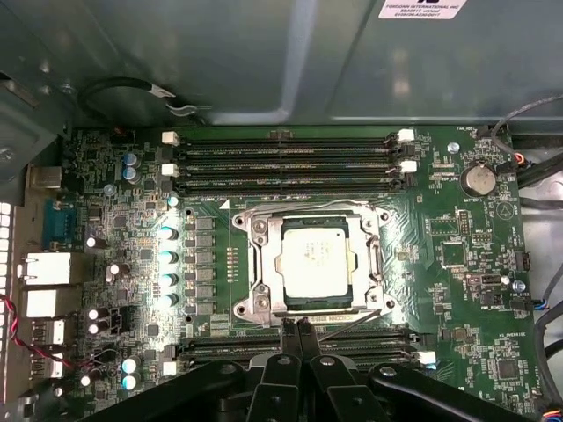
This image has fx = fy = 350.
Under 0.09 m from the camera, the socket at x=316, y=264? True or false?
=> false
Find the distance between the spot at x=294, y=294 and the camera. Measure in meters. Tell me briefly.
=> Its depth is about 0.215 m.
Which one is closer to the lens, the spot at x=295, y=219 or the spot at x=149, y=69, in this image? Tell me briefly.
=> The spot at x=149, y=69 is closer to the camera.
